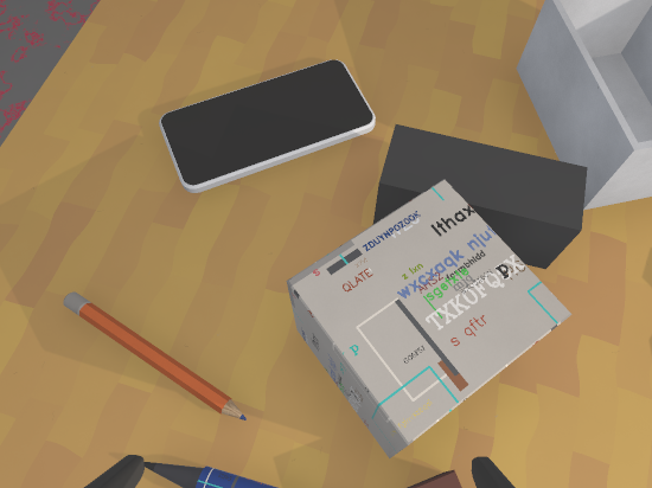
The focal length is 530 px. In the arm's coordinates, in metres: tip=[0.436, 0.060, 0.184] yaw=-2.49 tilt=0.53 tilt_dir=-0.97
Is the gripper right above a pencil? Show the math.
Pencil: at (152, 355)
Spot straight below the gripper: (322, 484)
Offset right in the picture ≈ -0.097 m
Offset up in the picture ≈ 0.066 m
Picture right, in the arm's axes = (cos(yaw), sin(yaw)) = (cos(-2.49), sin(-2.49)) = (-0.795, -0.606)
Picture up, in the arm's axes = (-sin(yaw), cos(yaw)) = (0.606, -0.795)
Move = offset right × picture right + offset up × picture up = -0.097 × (-0.795, -0.606) + 0.066 × (0.606, -0.795) = (0.117, 0.006) m
New position = tip + move = (0.436, 0.060) + (0.117, 0.006) = (0.553, 0.066) m
Length of the move = √(0.117² + 0.006²) = 0.117 m
Lined up (within 0.02 m)? 0.117 ≥ 0.02, so no
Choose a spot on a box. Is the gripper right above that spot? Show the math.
Box: at (420, 314)
Spot straight below the gripper: (322, 484)
Offset right in the picture ≈ 0.044 m
Offset up in the picture ≈ 0.069 m
Picture right, in the arm's axes = (cos(yaw), sin(yaw)) = (cos(-2.49), sin(-2.49)) = (-0.795, -0.606)
Picture up, in the arm's axes = (-sin(yaw), cos(yaw)) = (0.606, -0.795)
Move = offset right × picture right + offset up × picture up = 0.044 × (-0.795, -0.606) + 0.069 × (0.606, -0.795) = (0.007, -0.082) m
New position = tip + move = (0.436, 0.060) + (0.007, -0.082) = (0.443, -0.022) m
Length of the move = √(0.007² + (-0.082)²) = 0.082 m
Lined up (within 0.02 m)? 0.082 ≥ 0.02, so no
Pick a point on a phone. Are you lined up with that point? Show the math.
Phone: at (264, 124)
Spot straight below the gripper: (322, 484)
Offset right in the picture ≈ -0.045 m
Offset up in the picture ≈ 0.230 m
Picture right, in the arm's axes = (cos(yaw), sin(yaw)) = (cos(-2.49), sin(-2.49)) = (-0.795, -0.606)
Picture up, in the arm's axes = (-sin(yaw), cos(yaw)) = (0.606, -0.795)
Move = offset right × picture right + offset up × picture up = -0.045 × (-0.795, -0.606) + 0.230 × (0.606, -0.795) = (0.175, -0.156) m
New position = tip + move = (0.436, 0.060) + (0.175, -0.156) = (0.611, -0.096) m
Length of the move = √(0.175² + (-0.156)²) = 0.234 m
Lined up (within 0.02 m)? 0.234 ≥ 0.02, so no
